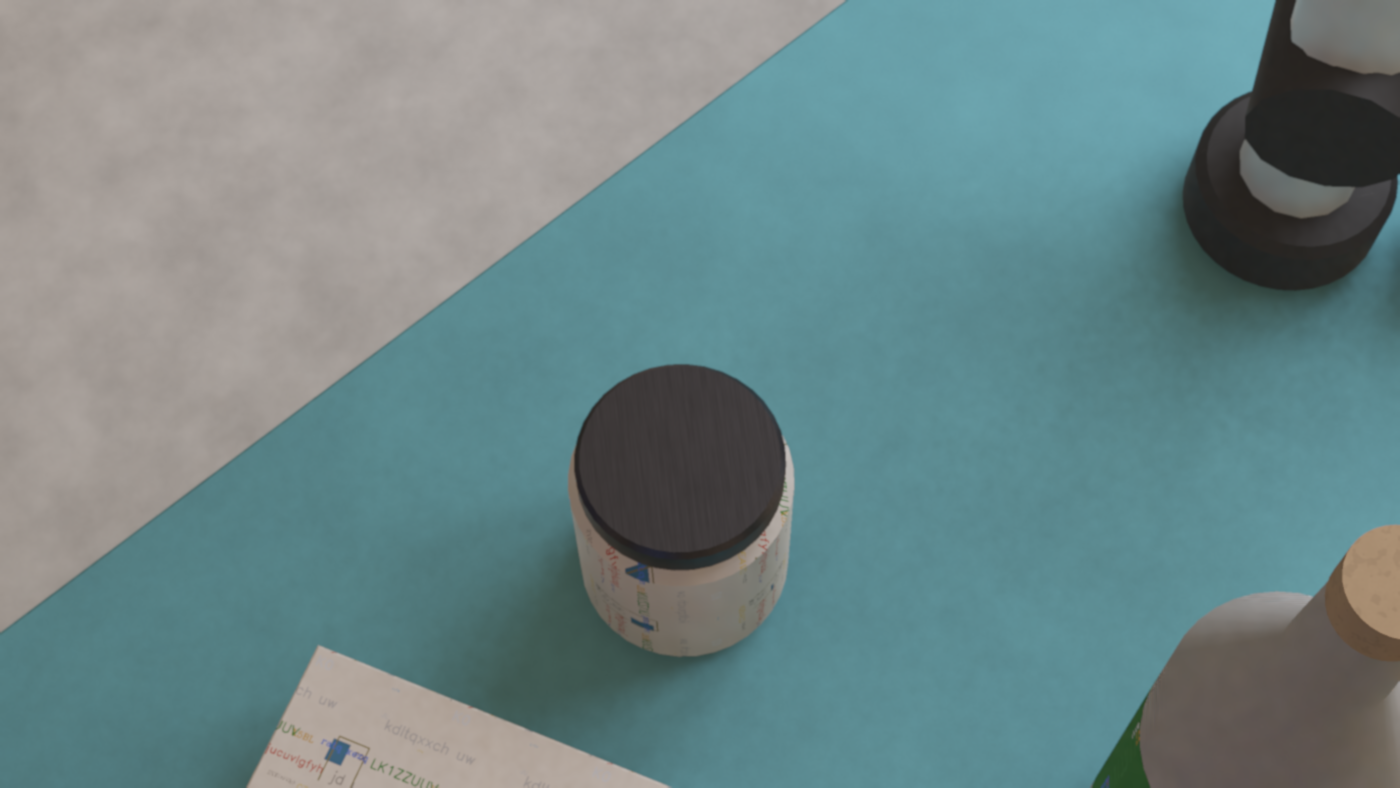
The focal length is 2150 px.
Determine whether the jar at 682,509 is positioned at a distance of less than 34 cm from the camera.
No.
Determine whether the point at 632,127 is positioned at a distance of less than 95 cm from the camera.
No.
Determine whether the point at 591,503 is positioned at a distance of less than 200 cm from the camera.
Yes.
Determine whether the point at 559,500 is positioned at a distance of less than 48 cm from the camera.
No.
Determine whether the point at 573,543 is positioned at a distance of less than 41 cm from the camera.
No.
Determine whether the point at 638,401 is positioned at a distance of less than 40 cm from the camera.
No.
